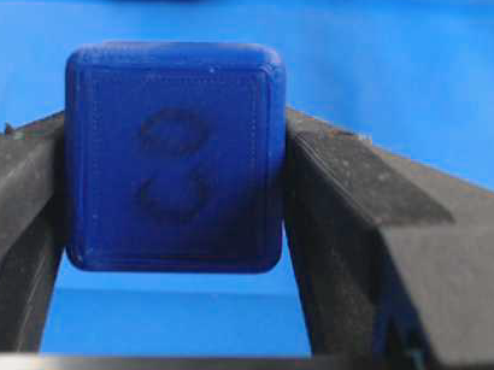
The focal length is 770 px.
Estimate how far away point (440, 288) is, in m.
0.09
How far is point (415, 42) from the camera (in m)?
0.60
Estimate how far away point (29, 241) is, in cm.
13.7
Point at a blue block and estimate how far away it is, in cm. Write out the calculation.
Location: (175, 125)
Opposite edges: (175, 43), (175, 270)
Apparent size = 270 - 43 = 227 px
Real size ≈ 4.0 cm
Depth = focal length · real size / apparent size = 770 · 4.0 / 227 = 13.6 cm
